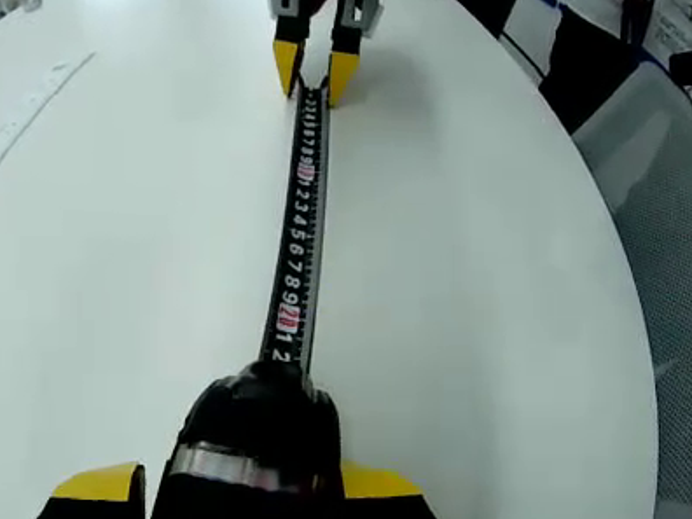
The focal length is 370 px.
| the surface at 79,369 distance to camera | 14.5 centimeters |
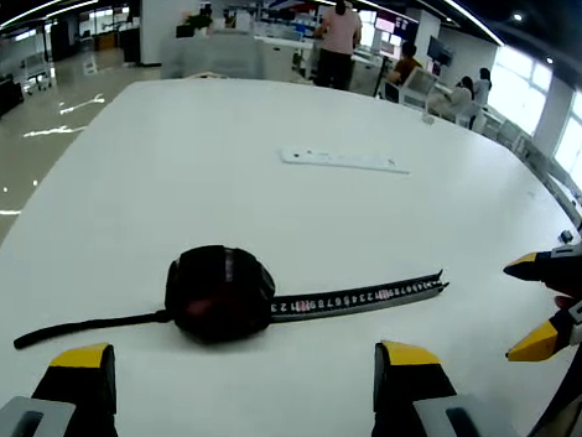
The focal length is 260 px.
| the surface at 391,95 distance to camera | 292.2 centimeters |
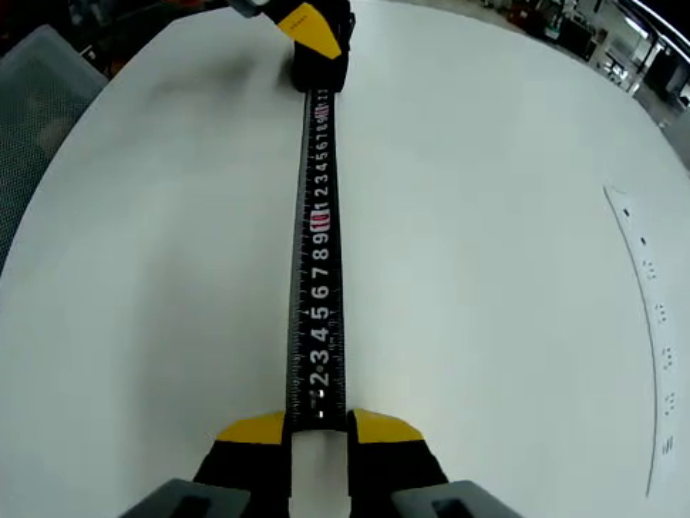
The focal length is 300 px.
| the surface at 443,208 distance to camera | 18.1 centimeters |
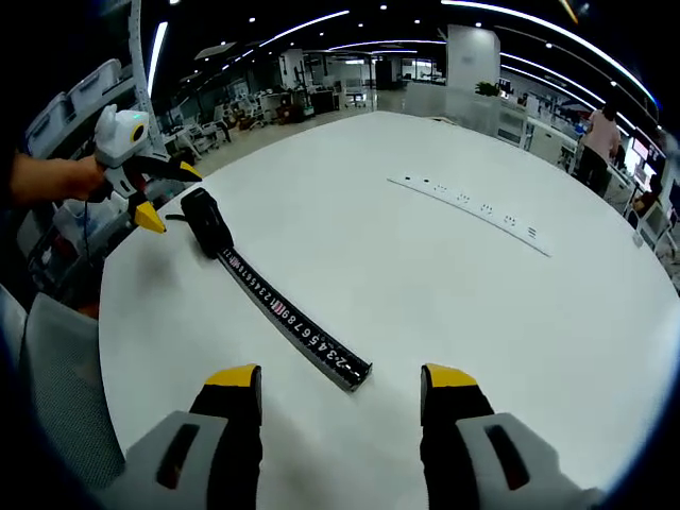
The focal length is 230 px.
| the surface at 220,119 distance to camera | 340.7 centimeters |
